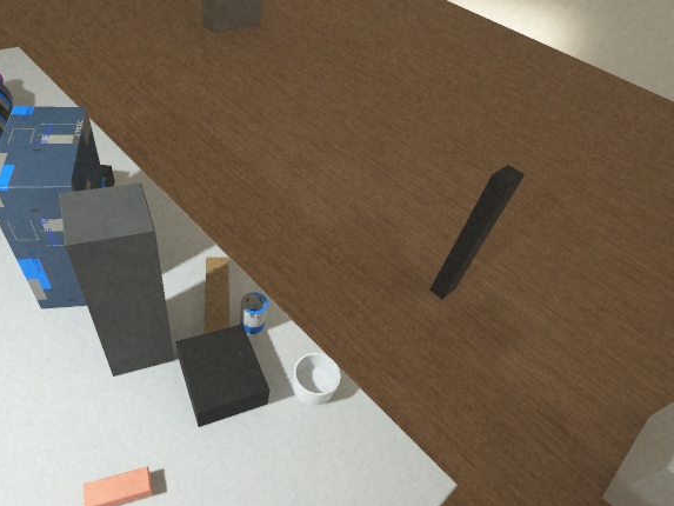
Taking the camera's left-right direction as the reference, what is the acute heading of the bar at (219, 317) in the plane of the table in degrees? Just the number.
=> 80
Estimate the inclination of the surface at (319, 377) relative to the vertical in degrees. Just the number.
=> 89
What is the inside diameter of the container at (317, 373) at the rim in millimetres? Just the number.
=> 44
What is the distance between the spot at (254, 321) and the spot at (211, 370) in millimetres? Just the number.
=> 77
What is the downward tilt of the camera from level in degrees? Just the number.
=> 44
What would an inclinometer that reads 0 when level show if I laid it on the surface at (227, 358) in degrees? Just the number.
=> 0
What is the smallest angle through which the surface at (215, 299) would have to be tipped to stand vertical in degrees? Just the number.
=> 90
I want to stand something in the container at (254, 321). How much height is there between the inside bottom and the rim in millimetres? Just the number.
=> 34
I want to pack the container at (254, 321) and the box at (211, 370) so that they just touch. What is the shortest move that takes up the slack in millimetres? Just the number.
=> 9
